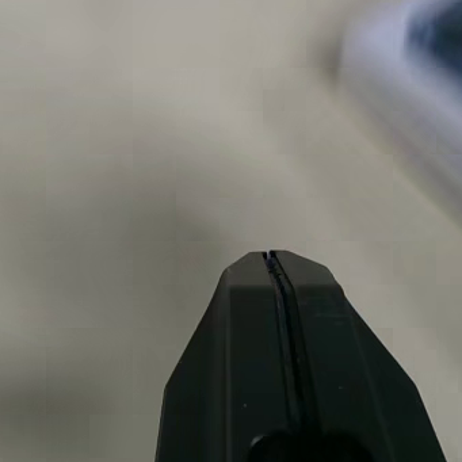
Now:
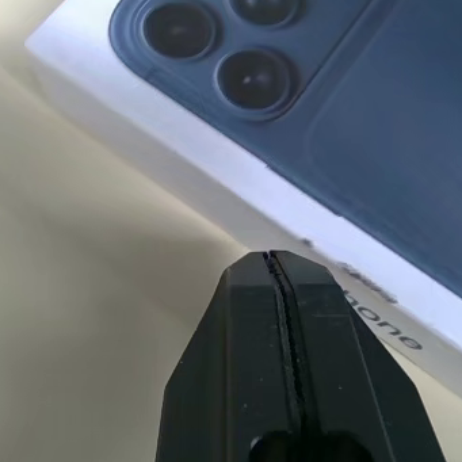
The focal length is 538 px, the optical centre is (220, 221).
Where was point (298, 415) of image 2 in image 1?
on the gripper
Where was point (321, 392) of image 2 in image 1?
on the gripper
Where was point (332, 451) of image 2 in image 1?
on the gripper
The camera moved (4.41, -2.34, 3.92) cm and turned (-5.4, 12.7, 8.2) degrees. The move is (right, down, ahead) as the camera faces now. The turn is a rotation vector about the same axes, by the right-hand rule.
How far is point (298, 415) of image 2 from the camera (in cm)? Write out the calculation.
Same point in image 1: it moves with the camera, so can't triangulate
Depth: about 6.0 cm
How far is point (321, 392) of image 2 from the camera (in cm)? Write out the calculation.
Same point in image 1: it moves with the camera, so can't triangulate
Depth: about 6.0 cm
